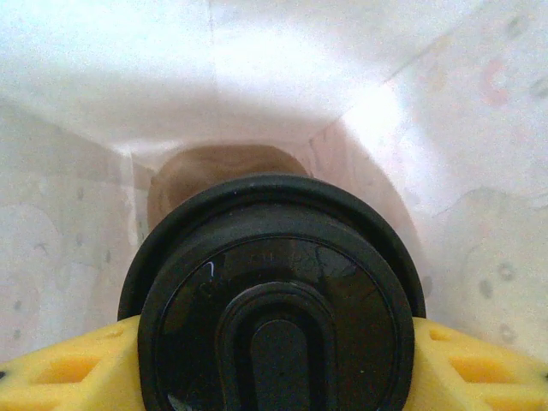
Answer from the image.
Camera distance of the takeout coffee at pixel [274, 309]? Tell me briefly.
The takeout coffee at pixel [274, 309] lies at roughly 73 mm from the camera.
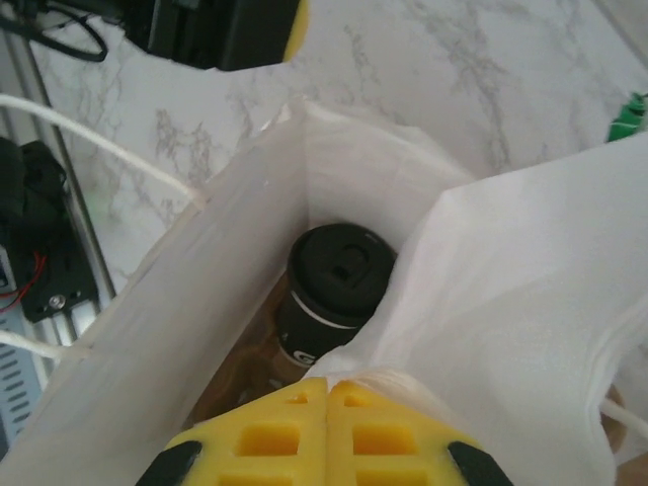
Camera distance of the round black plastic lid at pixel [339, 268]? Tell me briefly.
The round black plastic lid at pixel [339, 268] lies at roughly 284 mm from the camera.
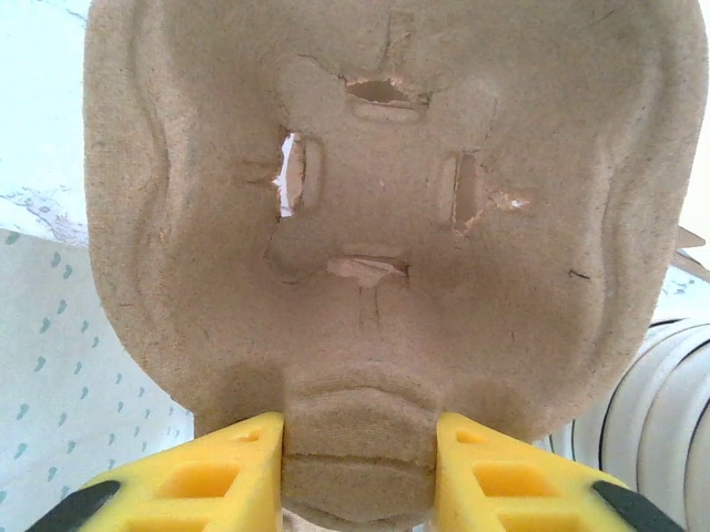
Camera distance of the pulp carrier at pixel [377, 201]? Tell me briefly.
The pulp carrier at pixel [377, 201] lies at roughly 103 mm from the camera.
